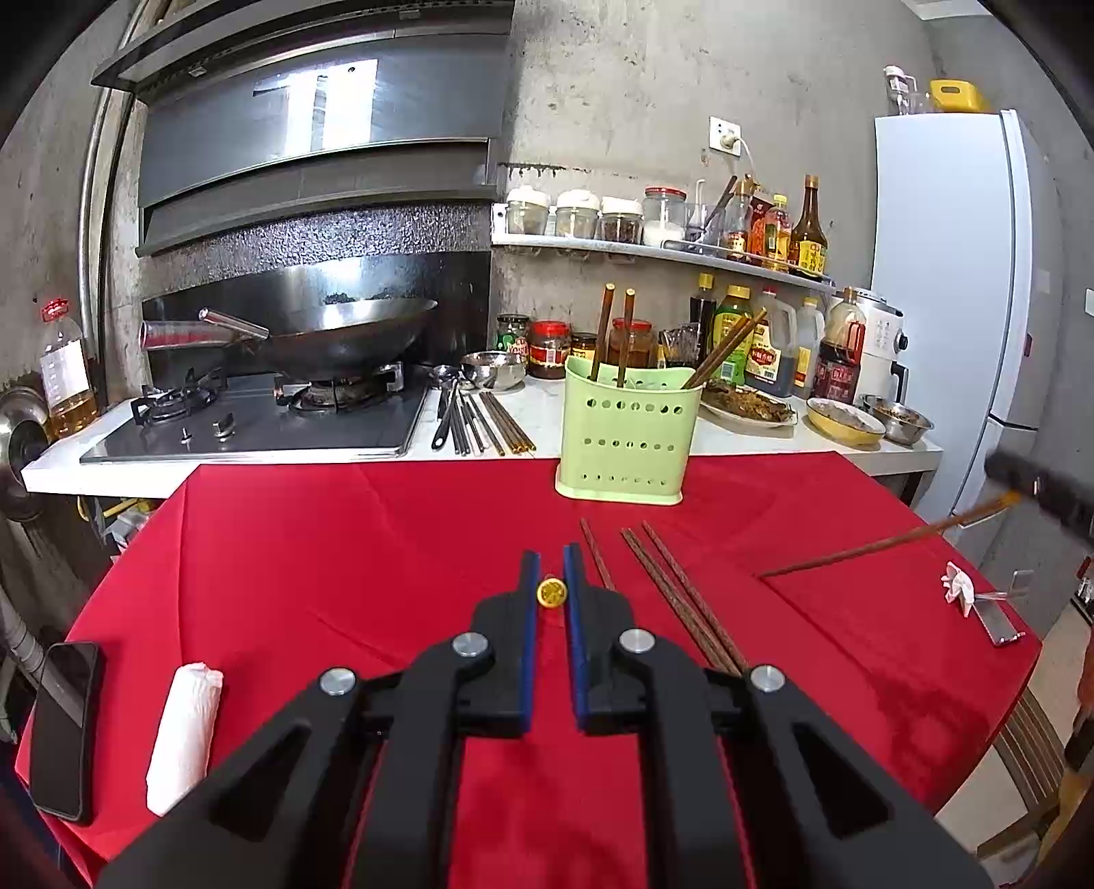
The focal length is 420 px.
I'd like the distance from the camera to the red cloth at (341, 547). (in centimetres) The red cloth at (341, 547) sits about 34.6 centimetres away.
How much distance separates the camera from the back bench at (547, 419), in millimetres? Close to 667 millimetres.
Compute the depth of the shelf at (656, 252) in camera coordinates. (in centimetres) 71.2 centimetres or so.
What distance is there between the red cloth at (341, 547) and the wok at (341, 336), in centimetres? My estimate is 30.4 centimetres.
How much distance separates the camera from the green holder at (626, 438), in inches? 16.5 inches or so.
